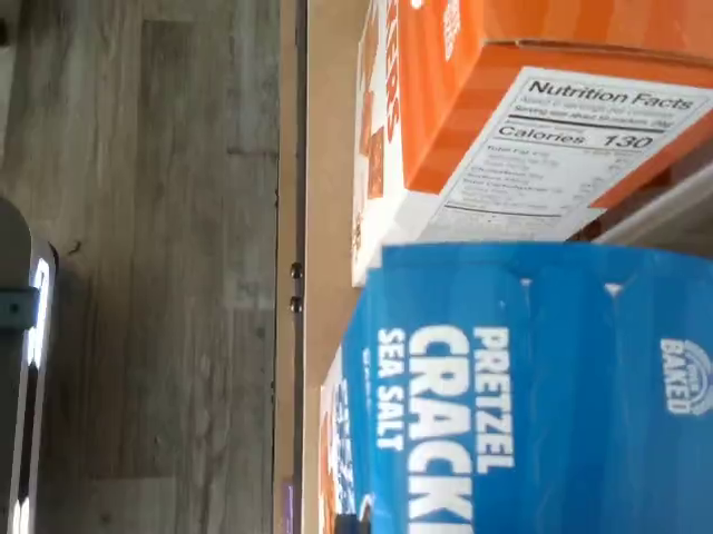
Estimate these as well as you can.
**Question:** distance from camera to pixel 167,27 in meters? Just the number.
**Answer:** 1.161

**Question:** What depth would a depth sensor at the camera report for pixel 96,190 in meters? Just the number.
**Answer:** 1.067

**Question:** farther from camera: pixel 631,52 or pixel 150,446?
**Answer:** pixel 150,446

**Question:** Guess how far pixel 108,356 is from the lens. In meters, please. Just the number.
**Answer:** 1.004

